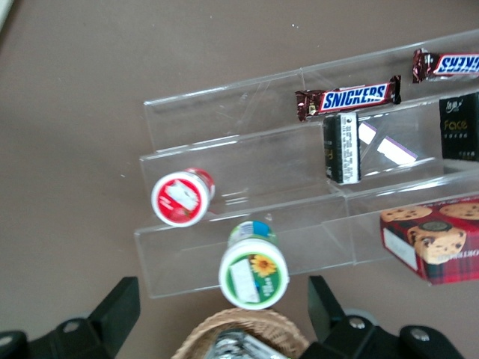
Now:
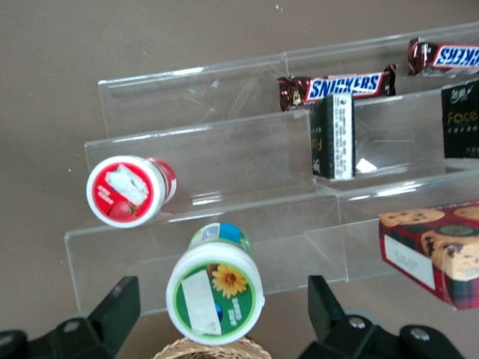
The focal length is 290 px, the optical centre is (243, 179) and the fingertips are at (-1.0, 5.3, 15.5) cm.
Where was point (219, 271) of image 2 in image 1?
[256, 259]
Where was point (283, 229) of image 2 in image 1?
[302, 223]
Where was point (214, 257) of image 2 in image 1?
[252, 250]
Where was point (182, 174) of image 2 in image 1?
[218, 179]
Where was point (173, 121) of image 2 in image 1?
[207, 133]
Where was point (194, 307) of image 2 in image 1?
[240, 283]
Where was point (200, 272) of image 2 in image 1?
[243, 260]
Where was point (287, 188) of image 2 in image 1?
[305, 189]
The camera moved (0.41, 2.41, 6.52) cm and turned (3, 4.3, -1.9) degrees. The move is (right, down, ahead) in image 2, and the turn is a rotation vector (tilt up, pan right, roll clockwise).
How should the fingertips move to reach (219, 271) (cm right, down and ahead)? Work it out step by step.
Match in image 1: (256, 259)
Lens distortion: small
Corrected for the turn = (256, 259) rotated by (-3, -4.3, 1.9) degrees = (231, 276)
Parallax in x = 231 − 219 = 12 px
Pixels from centre = 231 − 243 = -12 px
Depth = (focal length × move right − pixels from centre × move ahead) / parallax = (290 × 0.41 − (-12) × 6.52) / 12 = (118.9 − (-78.24)) / 12 = 197.14 / 12 = 16.4 cm
Right of the camera = (x − centre x) × depth / focal length = (219 − 243) × 16.4 / 290 = -1.4 cm
Down from the camera = (y − centre y) × depth / focal length = (271 − 179) × 16.4 / 290 = 5.2 cm
From the fingertips = (right, down, depth) − fingertips = (-1.4, 5.2, 16.4) − (-1.0, 5.3, 15.5) = (-0.4, -0.1, 0.9) cm
Between the fingers? maybe
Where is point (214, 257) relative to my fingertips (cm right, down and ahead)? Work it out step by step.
Match in image 1: (252, 250)
Lens distortion: small
Corrected for the turn = (252, 250) rotated by (-3, -4.3, 1.9) degrees = (228, 266)
Parallax in x = 228 − 214 = 14 px
Pixels from centre = 228 − 243 = -15 px
Depth = (focal length × move right − pixels from centre × move ahead) / parallax = (290 × 0.41 − (-15) × 6.52) / 14 = (118.9 − (-97.8)) / 14 = 216.7 / 14 = 15.5 cm
Right of the camera = (x − centre x) × depth / focal length = (214 − 243) × 15.5 / 290 = -1.6 cm
Down from the camera = (y − centre y) × depth / focal length = (257 − 179) × 15.5 / 290 = 4.2 cm
From the fingertips = (right, down, depth) − fingertips = (-1.6, 4.2, 15.5) − (-1.0, 5.3, 15.5) = (-0.6, -1.1, 0.0) cm
Between the fingers? maybe
